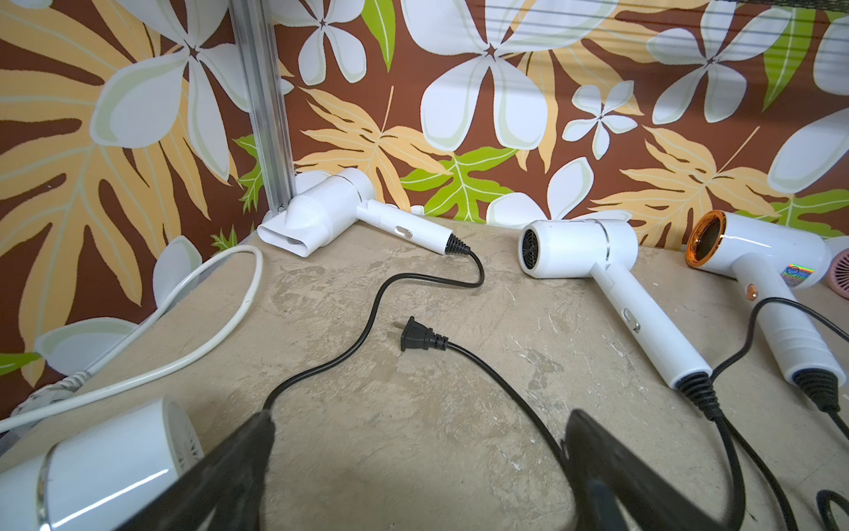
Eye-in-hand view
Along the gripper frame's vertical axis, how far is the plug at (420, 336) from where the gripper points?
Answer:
down: 9 centimetres
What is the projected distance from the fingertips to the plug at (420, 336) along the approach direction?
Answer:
~14 centimetres
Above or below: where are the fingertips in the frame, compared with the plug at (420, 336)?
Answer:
below
